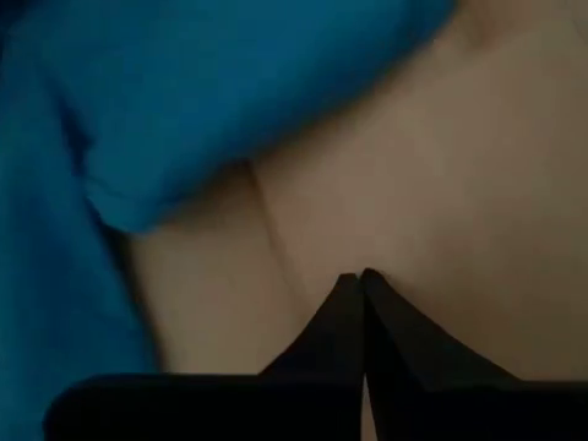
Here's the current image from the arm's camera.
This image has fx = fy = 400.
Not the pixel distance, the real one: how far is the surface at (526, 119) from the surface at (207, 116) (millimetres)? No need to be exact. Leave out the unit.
87
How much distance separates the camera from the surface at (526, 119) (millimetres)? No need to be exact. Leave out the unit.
94
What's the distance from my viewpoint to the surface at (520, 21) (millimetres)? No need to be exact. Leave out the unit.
96
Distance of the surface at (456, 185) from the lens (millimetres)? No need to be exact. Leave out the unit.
100
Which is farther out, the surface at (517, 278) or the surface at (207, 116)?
surface at (207, 116)
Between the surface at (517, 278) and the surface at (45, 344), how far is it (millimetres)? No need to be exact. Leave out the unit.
152
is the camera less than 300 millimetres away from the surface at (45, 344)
yes
